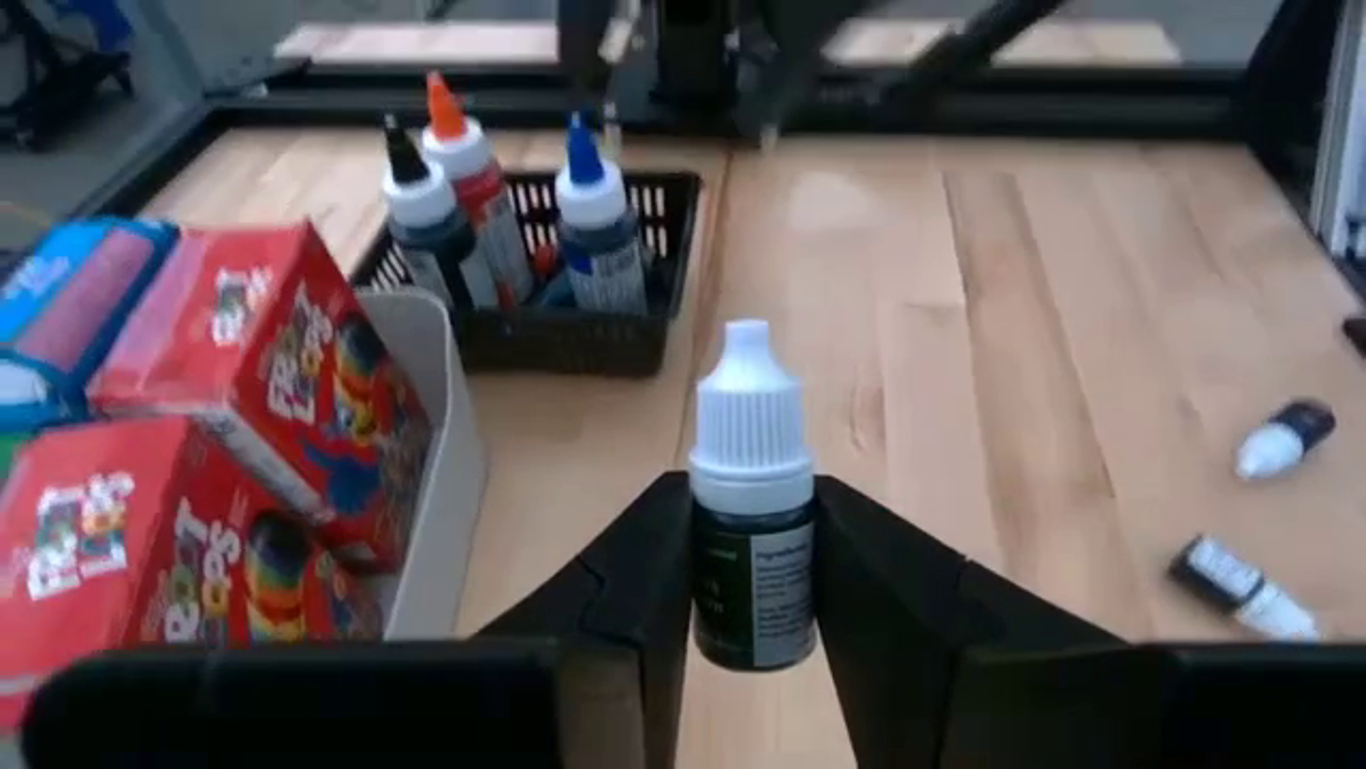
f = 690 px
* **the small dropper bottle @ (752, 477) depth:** 94 mm
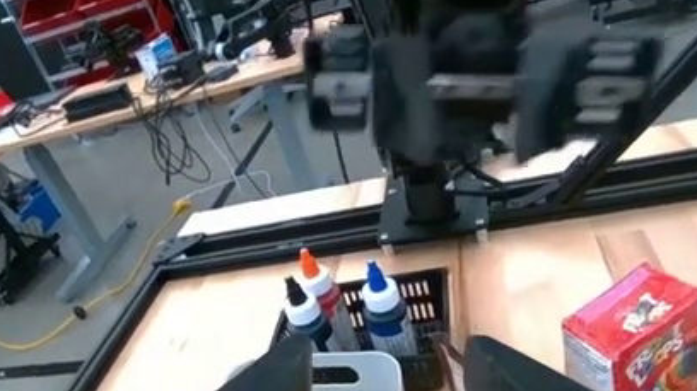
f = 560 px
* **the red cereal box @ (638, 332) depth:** 302 mm
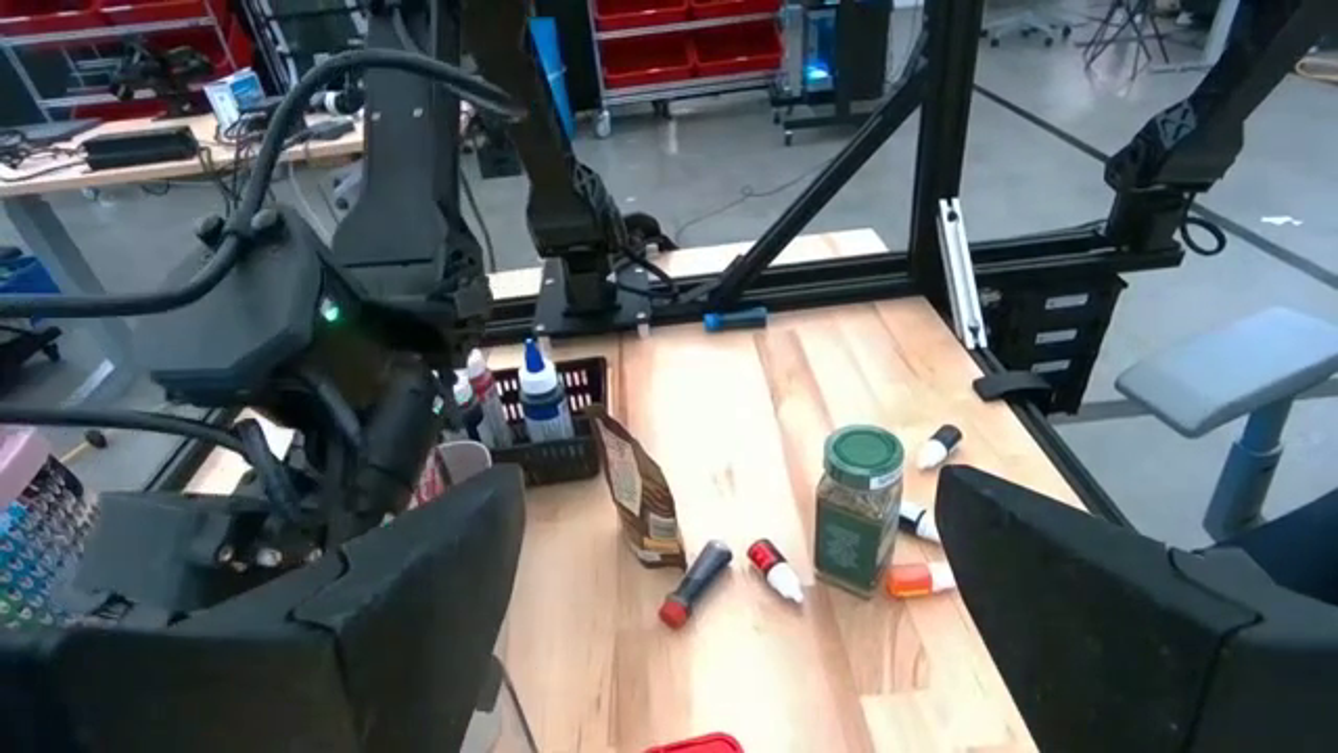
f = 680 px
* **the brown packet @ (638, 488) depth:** 441 mm
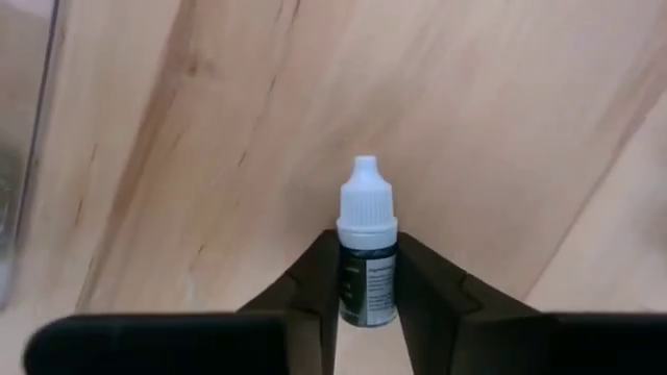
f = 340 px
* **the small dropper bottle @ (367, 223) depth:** 91 mm
